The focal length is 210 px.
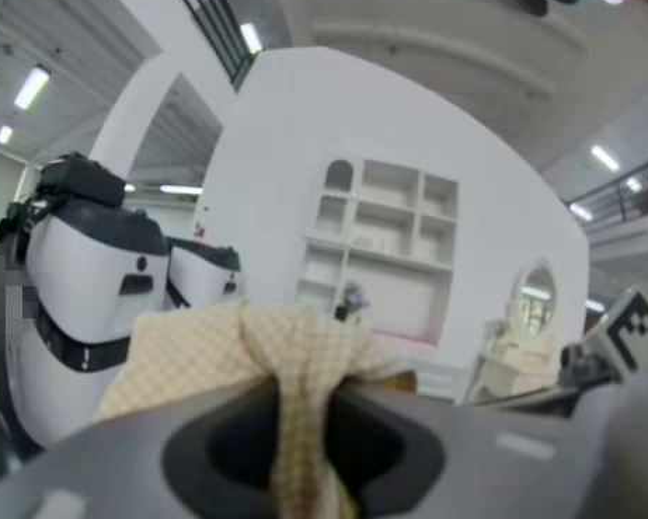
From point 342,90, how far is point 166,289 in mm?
2246

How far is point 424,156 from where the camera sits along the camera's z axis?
1631 millimetres

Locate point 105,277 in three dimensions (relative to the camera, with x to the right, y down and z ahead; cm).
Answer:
(-60.3, 4.1, 40.8)

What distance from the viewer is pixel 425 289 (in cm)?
146.7

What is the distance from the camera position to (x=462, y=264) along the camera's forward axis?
1.49m

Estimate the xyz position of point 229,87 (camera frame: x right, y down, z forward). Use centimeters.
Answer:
(-89.6, -176.6, 168.7)

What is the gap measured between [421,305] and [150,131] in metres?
3.69

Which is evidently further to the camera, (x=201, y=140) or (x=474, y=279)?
(x=201, y=140)

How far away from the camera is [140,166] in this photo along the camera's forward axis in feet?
10.10

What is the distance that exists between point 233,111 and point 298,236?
1.57m

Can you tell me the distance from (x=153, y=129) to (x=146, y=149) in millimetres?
751

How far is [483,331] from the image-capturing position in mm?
1407

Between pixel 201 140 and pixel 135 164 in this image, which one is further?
pixel 135 164

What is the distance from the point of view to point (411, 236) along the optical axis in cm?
133.5

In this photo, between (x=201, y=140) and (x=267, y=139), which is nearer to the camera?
(x=267, y=139)

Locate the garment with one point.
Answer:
(302, 460)

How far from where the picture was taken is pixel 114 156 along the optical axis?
32.74 inches

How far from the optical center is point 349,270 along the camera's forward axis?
151.4 centimetres
